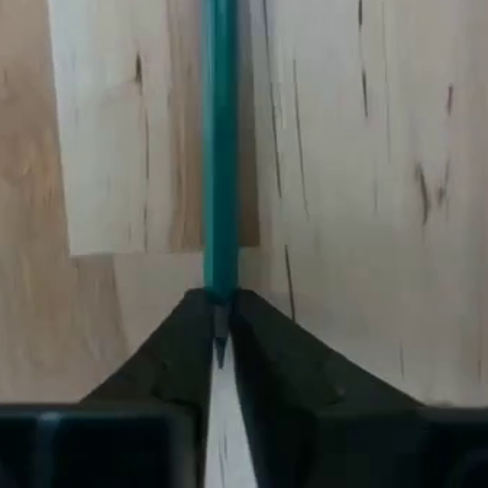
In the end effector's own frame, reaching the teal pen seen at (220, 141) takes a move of 4 mm to the left, 41 mm up and 8 mm back.
